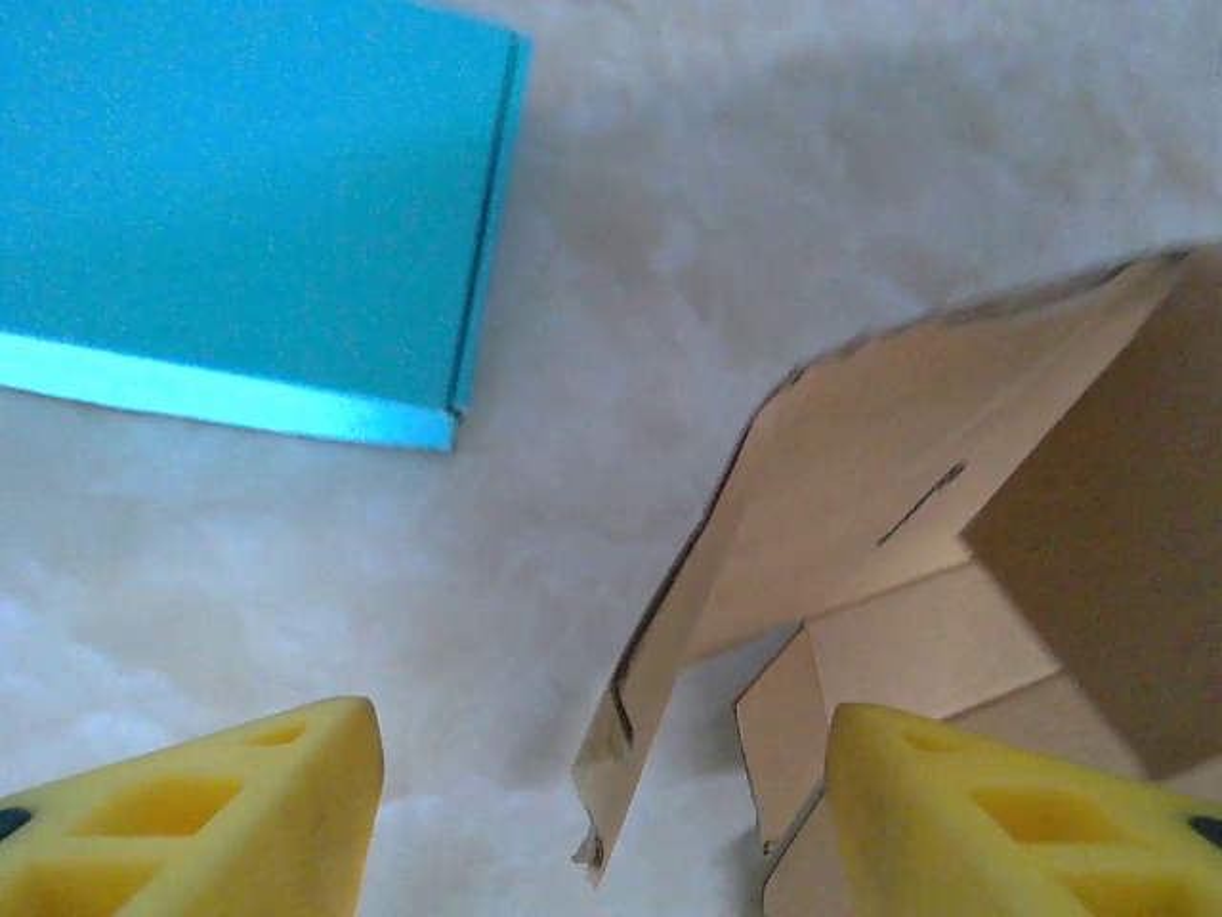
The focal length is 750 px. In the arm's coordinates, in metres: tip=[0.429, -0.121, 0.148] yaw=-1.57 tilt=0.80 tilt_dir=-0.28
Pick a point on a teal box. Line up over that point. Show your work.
Teal box: at (252, 190)
Where the gripper would land: (480, 717)
Gap right in the image: about -0.072 m
Gap up in the image: about 0.135 m
Image right, in the arm's axes = (cos(yaw), sin(yaw)) = (cos(-1.57), sin(-1.57)) = (0.001, -1.000)
Image up, in the arm's axes = (-sin(yaw), cos(yaw)) = (1.000, 0.001)
Move = gap right * image right + gap up * image up = -0.072 * (0.001, -1.000) + 0.135 * (1.000, 0.001) = (0.135, 0.072) m
Goal = tip + move = (0.429, -0.121) + (0.135, 0.072) = (0.564, -0.049) m
Length of the move = sqrt(0.135^2 + 0.072^2) = 0.153 m
Lined up before the move (within 0.02 m)? 0.153 >= 0.02, so no
